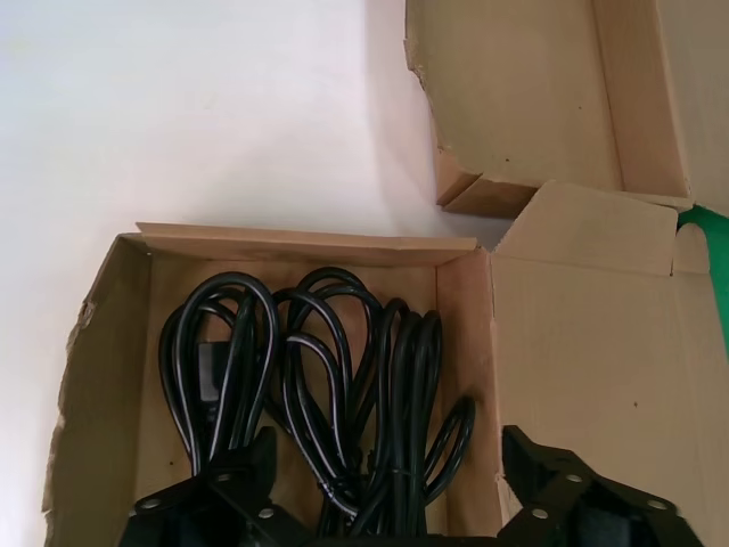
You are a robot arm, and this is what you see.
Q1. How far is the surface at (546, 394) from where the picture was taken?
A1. approximately 255 mm

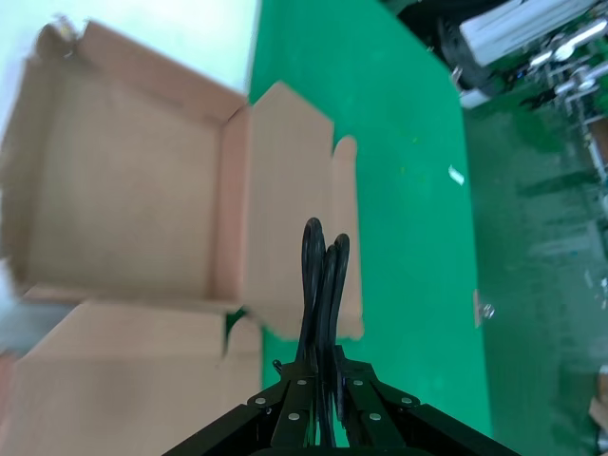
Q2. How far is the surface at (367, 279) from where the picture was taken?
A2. approximately 556 mm

